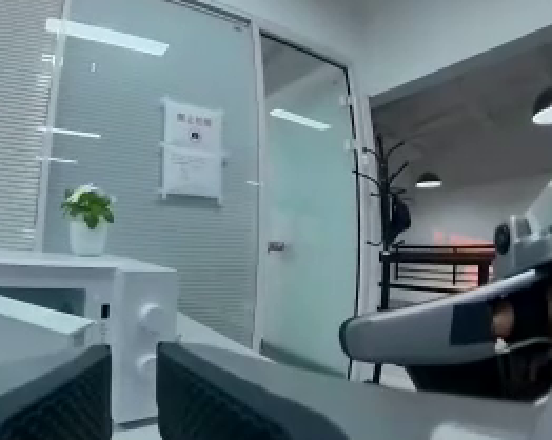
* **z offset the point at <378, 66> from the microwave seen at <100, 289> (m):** 2.1
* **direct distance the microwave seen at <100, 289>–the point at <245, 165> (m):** 1.4
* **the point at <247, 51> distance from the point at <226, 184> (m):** 0.9
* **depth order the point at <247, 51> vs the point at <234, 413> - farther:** point at <247, 51>
